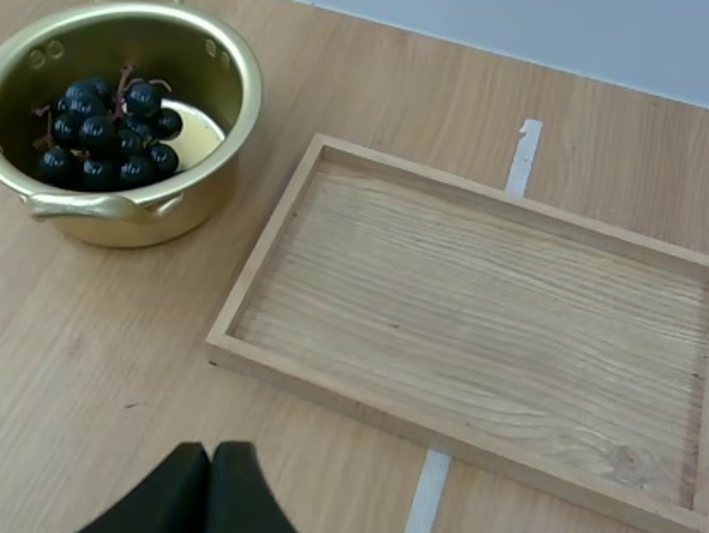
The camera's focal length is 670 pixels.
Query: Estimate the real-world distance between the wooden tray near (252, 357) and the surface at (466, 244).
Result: About 15.0 cm
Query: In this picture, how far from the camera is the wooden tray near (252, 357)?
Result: About 34.1 cm
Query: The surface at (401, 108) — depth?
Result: About 47.8 cm
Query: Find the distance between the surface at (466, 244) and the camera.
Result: About 40.9 cm
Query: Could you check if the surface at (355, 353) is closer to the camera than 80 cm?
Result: Yep
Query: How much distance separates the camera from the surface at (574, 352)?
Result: About 37.6 cm
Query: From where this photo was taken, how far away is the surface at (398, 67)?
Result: About 50.1 cm
